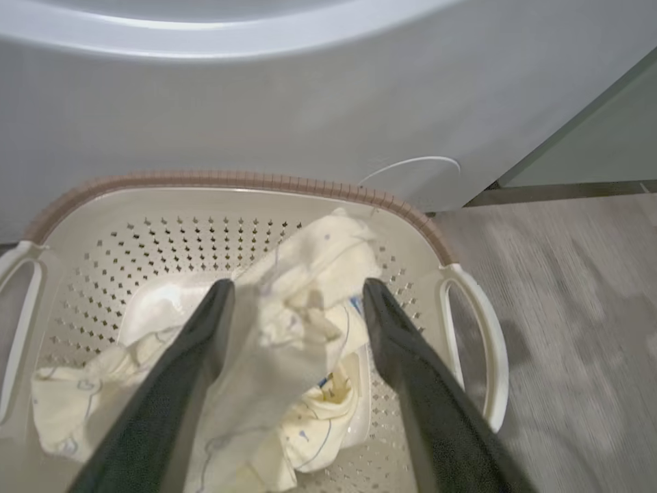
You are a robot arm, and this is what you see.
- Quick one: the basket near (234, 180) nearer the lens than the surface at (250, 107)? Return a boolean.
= False
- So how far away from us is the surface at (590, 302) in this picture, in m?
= 0.45
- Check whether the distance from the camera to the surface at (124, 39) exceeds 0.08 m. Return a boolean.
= True
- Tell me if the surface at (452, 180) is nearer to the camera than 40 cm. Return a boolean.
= True
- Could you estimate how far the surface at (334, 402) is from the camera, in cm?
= 26
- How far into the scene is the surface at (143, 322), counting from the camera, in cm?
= 31
